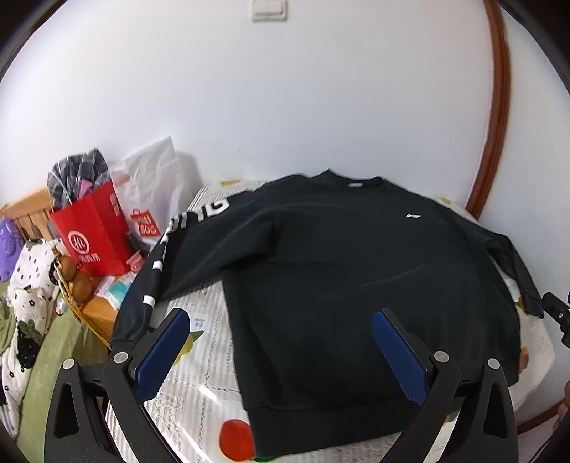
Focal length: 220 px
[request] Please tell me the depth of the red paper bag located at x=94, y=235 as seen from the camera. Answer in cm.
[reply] 44.7 cm.
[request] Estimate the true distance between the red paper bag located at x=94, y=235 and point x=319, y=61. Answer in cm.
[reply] 75.5 cm.
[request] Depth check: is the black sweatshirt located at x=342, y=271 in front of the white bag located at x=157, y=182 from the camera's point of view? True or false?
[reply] True.
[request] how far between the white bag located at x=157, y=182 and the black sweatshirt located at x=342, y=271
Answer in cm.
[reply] 49.4 cm.
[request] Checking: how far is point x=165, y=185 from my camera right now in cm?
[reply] 51.5 cm.
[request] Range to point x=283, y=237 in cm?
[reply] 41.0 cm.
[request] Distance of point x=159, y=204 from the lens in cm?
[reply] 52.2 cm.
